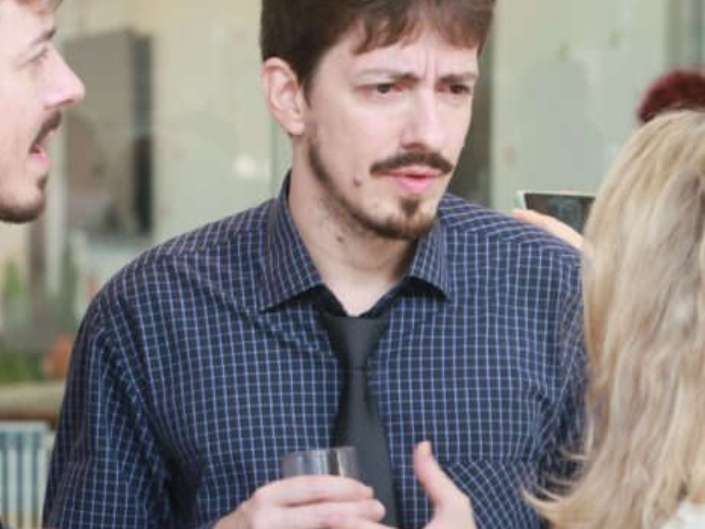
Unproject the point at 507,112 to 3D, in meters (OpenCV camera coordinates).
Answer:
(0.52, -0.51, 6.25)

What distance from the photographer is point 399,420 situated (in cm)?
242

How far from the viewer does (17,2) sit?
1.89 m

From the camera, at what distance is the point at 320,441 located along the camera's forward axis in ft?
7.86

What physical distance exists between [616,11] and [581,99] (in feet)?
1.14

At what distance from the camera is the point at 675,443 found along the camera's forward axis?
158 centimetres

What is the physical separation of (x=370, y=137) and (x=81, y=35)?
4.11 m

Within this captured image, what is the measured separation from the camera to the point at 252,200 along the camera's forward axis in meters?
6.18

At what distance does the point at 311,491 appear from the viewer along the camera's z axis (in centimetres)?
206

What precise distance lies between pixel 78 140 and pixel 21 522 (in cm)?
134

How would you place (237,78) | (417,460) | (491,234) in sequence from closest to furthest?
1. (417,460)
2. (491,234)
3. (237,78)

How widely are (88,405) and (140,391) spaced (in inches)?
3.1

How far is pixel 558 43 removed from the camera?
249 inches

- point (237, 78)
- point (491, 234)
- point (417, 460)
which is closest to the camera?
point (417, 460)

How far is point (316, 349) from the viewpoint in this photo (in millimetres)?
2436

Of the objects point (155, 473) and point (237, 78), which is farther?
point (237, 78)

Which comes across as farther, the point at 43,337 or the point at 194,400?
the point at 43,337

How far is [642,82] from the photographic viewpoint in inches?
252

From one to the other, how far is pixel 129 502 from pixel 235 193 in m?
3.81

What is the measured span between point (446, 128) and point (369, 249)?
0.20 meters

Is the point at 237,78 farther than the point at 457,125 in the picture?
Yes

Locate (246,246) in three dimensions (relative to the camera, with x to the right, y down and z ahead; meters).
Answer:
(-0.14, -0.02, 2.53)

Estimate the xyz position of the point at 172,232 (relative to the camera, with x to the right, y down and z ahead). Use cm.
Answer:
(-61, -11, 629)
